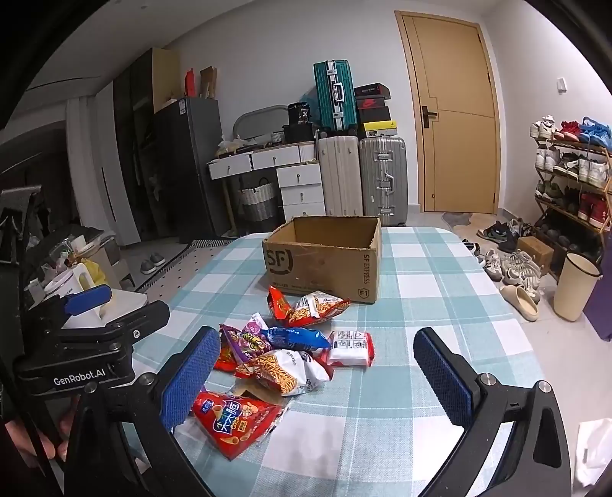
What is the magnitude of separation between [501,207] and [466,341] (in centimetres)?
236.6

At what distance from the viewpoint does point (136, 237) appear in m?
2.284

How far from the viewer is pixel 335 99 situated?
4.612ft

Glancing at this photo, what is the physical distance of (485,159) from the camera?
165.5cm

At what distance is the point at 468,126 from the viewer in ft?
5.132

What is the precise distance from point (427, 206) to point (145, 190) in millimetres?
2912

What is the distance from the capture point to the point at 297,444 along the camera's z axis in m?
0.186

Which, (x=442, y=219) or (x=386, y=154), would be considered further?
(x=442, y=219)

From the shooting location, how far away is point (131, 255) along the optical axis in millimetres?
2066

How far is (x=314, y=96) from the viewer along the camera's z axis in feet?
5.369

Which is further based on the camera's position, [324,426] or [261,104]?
[261,104]

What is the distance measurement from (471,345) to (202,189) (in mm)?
2085

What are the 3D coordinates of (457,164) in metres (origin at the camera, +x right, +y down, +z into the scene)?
(1.317, -0.935, 1.771)

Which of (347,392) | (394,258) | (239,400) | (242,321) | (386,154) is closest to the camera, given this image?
(239,400)

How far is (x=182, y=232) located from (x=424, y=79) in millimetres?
2758

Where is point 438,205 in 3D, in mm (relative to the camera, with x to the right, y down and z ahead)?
(1169, -576, 2005)

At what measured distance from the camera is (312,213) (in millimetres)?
1850
